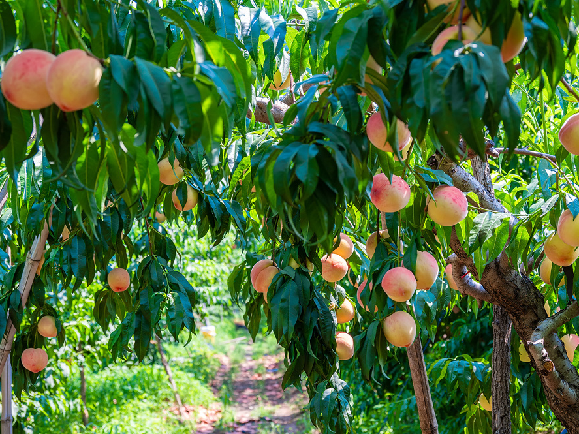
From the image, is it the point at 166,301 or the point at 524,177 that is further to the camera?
the point at 524,177

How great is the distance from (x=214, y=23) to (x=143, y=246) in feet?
5.10

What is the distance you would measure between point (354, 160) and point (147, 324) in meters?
0.98

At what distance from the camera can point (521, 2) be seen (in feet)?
1.86

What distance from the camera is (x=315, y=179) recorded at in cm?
58

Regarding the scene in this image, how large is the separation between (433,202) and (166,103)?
584 millimetres

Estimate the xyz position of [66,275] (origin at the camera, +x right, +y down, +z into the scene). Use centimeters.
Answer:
(-62, 16, 148)

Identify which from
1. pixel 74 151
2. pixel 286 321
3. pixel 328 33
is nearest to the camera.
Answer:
pixel 74 151

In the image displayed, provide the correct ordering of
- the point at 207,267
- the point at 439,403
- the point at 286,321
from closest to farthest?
1. the point at 286,321
2. the point at 439,403
3. the point at 207,267

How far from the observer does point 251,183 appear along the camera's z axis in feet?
3.76

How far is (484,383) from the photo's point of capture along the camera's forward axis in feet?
6.22

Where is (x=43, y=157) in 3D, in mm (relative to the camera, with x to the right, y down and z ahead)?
(-512, -124, 1108)

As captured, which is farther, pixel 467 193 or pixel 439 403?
pixel 439 403

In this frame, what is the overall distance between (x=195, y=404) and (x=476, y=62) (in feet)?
19.1

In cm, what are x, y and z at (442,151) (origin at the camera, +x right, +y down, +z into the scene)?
(31, -13, 107)

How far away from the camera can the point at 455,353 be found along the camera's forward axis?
10.8ft

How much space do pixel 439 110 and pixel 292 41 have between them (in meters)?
0.77

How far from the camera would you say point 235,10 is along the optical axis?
3.79 ft

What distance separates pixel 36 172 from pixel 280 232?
0.55 m

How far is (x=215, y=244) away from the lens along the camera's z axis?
5.00 feet

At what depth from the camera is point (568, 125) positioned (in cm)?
88

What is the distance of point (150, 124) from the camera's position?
523mm
